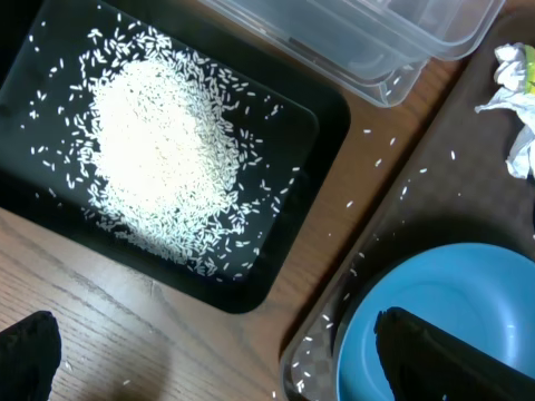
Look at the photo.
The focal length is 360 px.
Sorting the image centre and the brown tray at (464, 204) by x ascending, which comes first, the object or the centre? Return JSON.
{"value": "the centre"}
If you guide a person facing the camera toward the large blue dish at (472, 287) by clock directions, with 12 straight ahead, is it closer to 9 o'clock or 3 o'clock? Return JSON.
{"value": "9 o'clock"}
